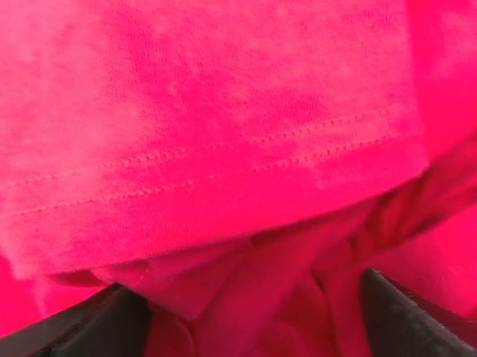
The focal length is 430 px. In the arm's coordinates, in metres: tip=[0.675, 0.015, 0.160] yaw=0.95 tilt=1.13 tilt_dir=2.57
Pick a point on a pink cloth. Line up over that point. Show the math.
Pink cloth: pixel (220, 136)
Where the gripper would land: (255, 280)
Gap right in the picture ≈ -0.004 m
Gap up in the picture ≈ 0.028 m
Picture right, in the arm's axes = (cos(yaw), sin(yaw)) = (cos(0.95), sin(0.95)) = (0.582, 0.813)
Picture up, in the arm's axes = (-sin(yaw), cos(yaw)) = (-0.813, 0.582)
Move = gap right × picture right + gap up × picture up = -0.004 × (0.582, 0.813) + 0.028 × (-0.813, 0.582) = (-0.025, 0.013) m
Target = tip + move = (0.675, 0.015) + (-0.025, 0.013) = (0.650, 0.028) m
Length of the move = √((-0.025)² + 0.013²) = 0.028 m
Lined up before the move (within 0.02 m)? 0.028 ≥ 0.02, so no
